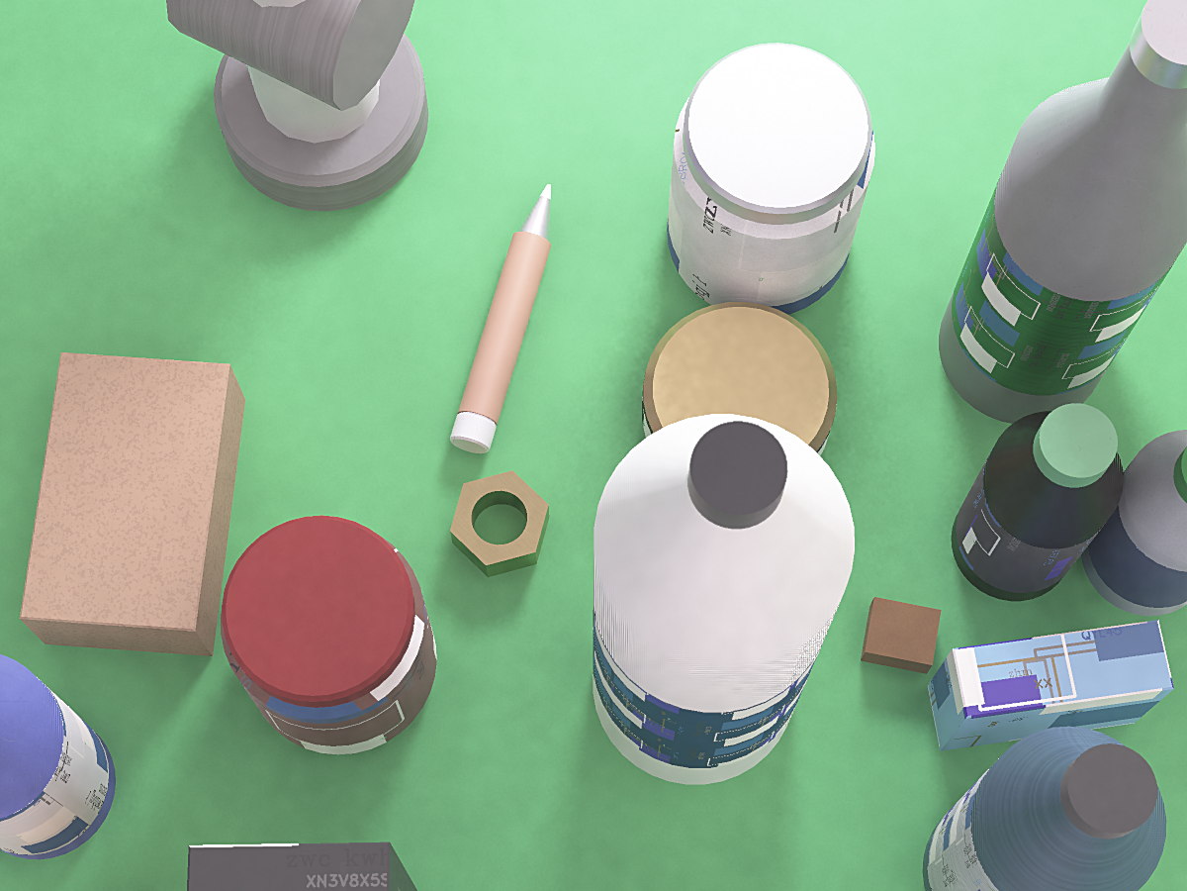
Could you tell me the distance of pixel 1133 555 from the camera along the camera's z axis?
0.941 m

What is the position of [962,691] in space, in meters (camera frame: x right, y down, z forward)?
(0.148, 0.099, 0.914)

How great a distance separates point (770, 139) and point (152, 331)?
0.985 feet

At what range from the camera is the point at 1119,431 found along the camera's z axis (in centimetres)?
102.5

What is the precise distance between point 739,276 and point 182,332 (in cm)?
25.6

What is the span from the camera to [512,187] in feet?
3.484

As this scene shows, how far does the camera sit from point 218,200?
1059 millimetres

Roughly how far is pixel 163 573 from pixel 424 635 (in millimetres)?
119

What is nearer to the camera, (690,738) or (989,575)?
(690,738)

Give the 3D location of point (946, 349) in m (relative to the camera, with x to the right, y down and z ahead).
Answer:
(0.158, -0.043, 1.021)

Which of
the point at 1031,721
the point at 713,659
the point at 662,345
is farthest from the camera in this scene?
the point at 662,345

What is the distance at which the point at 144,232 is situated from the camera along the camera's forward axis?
3.460 ft

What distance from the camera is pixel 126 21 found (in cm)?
108.8

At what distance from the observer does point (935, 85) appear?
1.079 m

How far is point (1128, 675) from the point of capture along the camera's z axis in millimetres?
916

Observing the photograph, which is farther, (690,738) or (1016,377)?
(1016,377)

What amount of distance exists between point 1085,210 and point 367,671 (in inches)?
12.74
